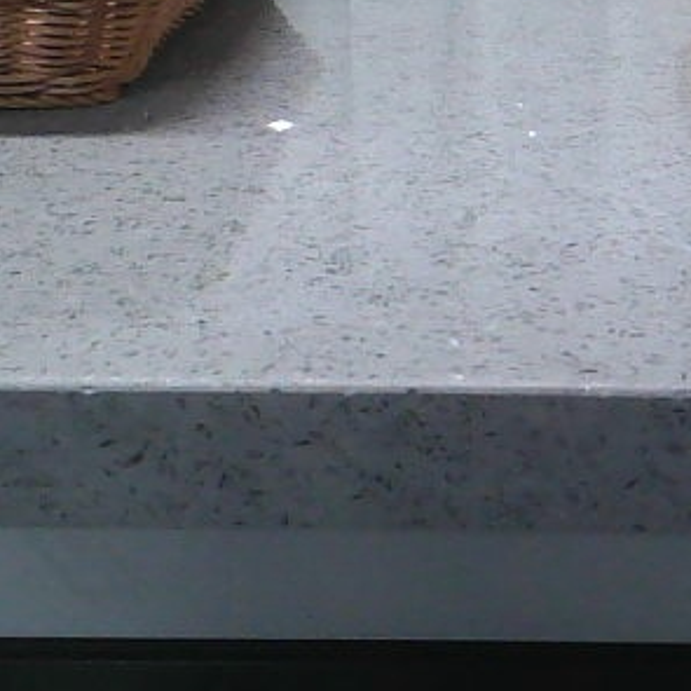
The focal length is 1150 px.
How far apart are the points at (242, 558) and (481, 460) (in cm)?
7.8
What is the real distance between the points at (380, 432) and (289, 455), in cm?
2.2
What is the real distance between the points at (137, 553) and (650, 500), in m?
0.13
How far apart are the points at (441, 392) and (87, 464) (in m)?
0.08
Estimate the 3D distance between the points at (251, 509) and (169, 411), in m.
0.03
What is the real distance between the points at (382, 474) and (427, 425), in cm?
1.7
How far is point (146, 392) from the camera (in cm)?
25.2
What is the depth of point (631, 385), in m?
0.25
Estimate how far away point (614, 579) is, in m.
0.29
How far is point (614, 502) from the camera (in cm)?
26.1
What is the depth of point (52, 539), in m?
0.29
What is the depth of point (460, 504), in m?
0.26
